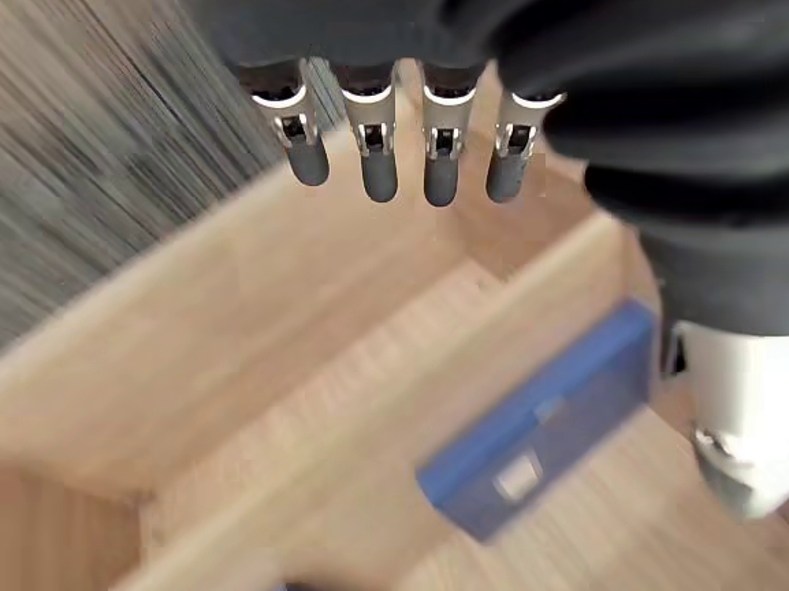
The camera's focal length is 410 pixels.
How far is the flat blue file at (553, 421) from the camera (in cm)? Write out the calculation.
Real size ≈ 28.7 cm
Edge pixels: (440, 514), (651, 342)
Size in the image = √((651 − 440)² + (514 − 342)²) = 272 px
Distance = focal length × real size ÷ size in the image = 410 × 28.7 ÷ 272 = 43.3 cm
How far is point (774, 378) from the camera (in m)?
0.095
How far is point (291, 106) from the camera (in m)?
0.120
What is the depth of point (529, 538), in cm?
54.2
